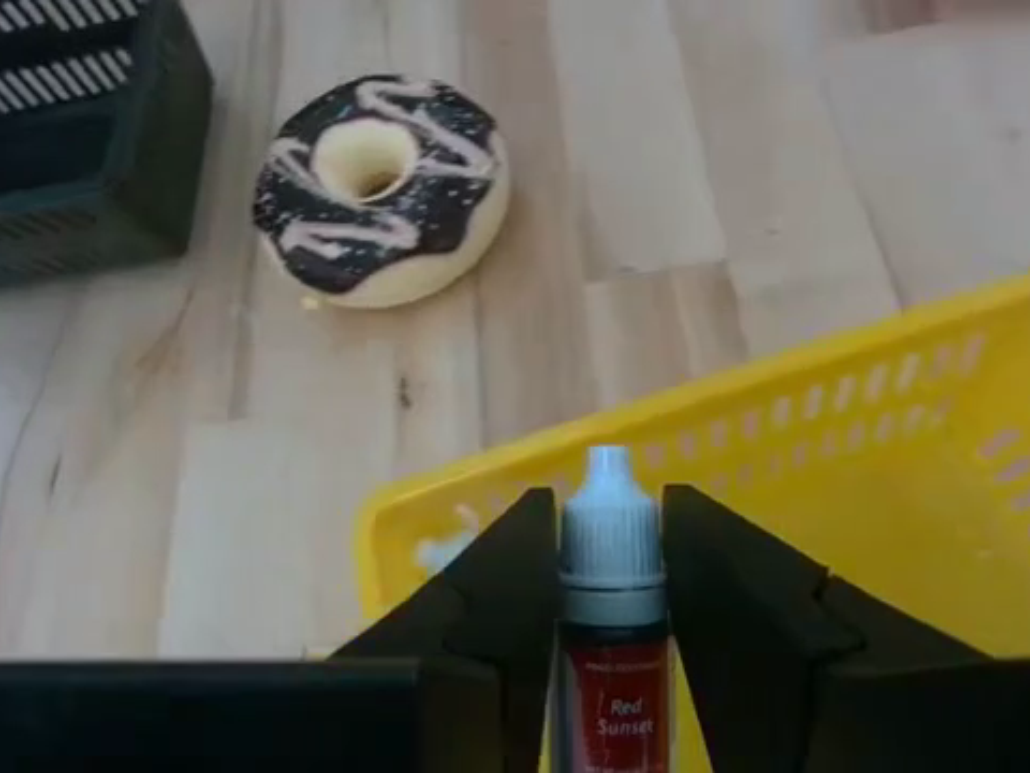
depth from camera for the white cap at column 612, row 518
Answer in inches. 3.7 in
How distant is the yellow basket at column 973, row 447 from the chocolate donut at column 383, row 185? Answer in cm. 18.4 cm
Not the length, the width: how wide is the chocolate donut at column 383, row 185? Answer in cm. 7.9 cm
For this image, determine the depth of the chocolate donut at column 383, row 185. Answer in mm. 220 mm
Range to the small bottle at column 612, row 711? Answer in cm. 9.0 cm
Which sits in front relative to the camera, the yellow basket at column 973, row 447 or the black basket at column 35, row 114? the yellow basket
